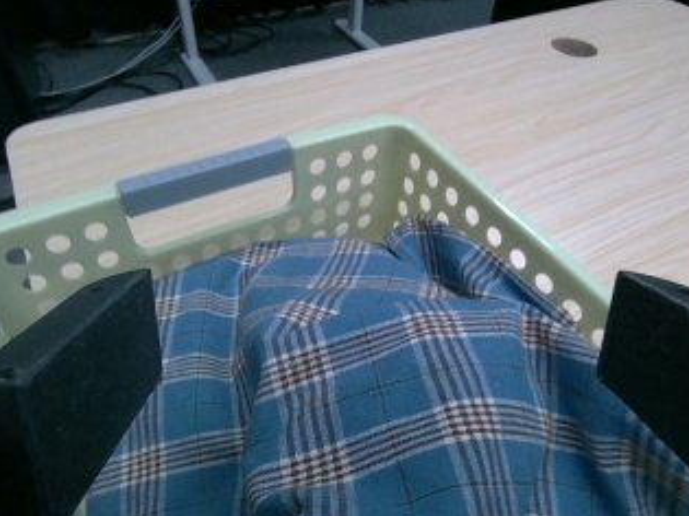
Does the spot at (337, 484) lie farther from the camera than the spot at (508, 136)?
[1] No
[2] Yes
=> [1] No
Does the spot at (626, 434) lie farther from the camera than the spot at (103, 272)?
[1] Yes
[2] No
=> [2] No
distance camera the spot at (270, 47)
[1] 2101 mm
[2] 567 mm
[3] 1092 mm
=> [1] 2101 mm
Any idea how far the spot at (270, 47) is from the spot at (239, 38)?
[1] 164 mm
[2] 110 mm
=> [1] 164 mm
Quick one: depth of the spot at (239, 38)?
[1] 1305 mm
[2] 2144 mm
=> [2] 2144 mm
